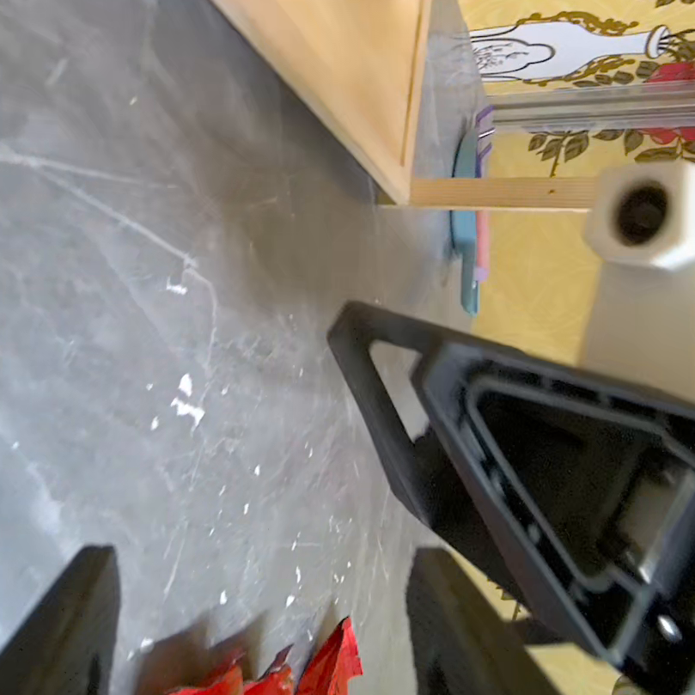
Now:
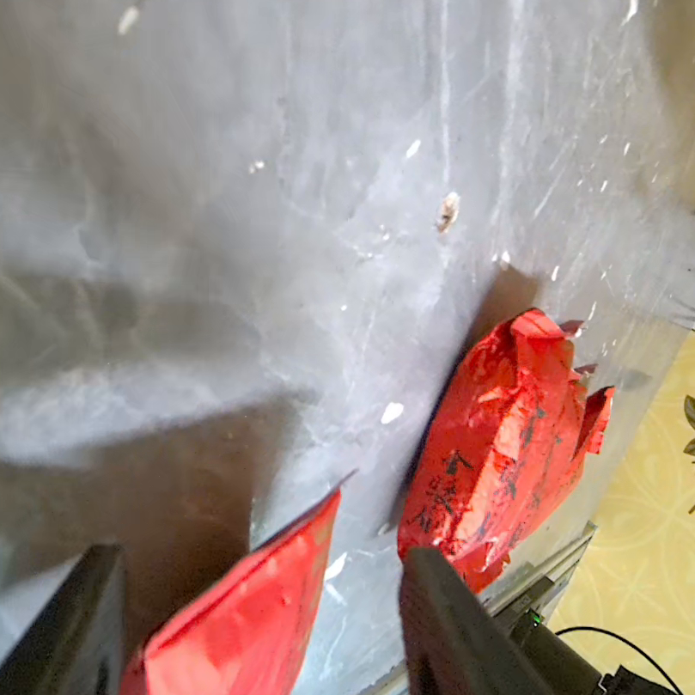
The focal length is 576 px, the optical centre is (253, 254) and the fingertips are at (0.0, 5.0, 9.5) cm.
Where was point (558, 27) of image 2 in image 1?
[112, 493]
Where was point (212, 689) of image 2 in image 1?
out of view
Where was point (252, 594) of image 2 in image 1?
out of view
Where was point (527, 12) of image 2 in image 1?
[69, 516]
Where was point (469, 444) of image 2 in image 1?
out of view
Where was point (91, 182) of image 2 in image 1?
out of view
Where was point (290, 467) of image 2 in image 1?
out of view
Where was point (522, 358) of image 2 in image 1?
out of view
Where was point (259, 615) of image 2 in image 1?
out of view
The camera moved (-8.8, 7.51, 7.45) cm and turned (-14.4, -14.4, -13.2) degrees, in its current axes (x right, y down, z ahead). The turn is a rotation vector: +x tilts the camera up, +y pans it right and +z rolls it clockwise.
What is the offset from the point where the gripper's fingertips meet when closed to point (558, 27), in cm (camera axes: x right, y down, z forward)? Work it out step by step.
Match in image 1: (112, 493)
Lens distortion: small
With the camera's turn undone = (112, 493) rotated by (14.4, 14.4, 13.2) degrees = (233, 313)
Disparity in x = 233 - 558 = -325 px
Pixels from centre = 233 - 253 = -20 px
Depth = (focal length × move right - pixels from centre × move ahead) / disparity = (576 × (-8.8) - (-20) × 7.45) / (-325) = (-5068.8 - (-149)) / (-325) = -4919.8 / (-325) = 15.1 cm
Right of the camera ≈ 8.0 cm
Down from the camera ≈ -5.6 cm
Offset = (right, down, depth) - fingertips = (8.0, -5.6, 15.1) - (0.0, 5.0, 9.5) = (8.0, -10.6, 5.6) cm
Between the fingers? no
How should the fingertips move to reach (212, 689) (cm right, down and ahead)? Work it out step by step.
Match in image 1: out of view, so can't triangulate
Depth ≈ 11.1 cm
Right of the camera ≈ -0.8 cm
Down from the camera ≈ 7.9 cm
Offset = (right, down, depth) - fingertips = (-0.8, 7.9, 11.1) - (0.0, 5.0, 9.5) = (-0.8, 2.9, 1.6) cm
Between the fingers? no
